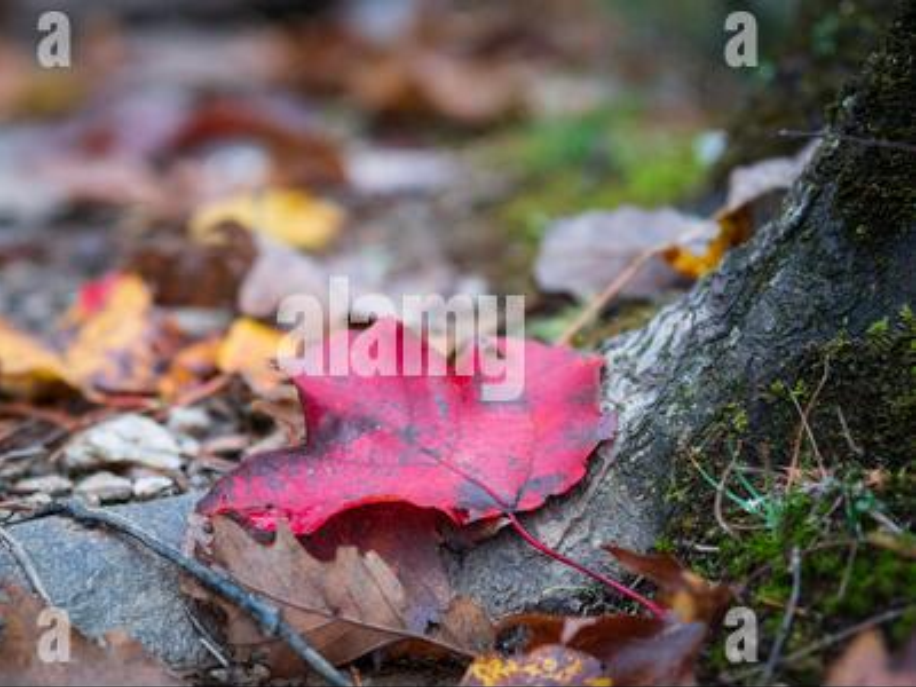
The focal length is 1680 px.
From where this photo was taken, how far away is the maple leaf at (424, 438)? 36.6 cm
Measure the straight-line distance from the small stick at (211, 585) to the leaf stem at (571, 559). 7.6 cm
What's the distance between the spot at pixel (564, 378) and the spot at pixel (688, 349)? 2.8 cm
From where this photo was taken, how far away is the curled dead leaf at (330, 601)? 34.1 cm
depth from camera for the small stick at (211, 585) 34.4 cm
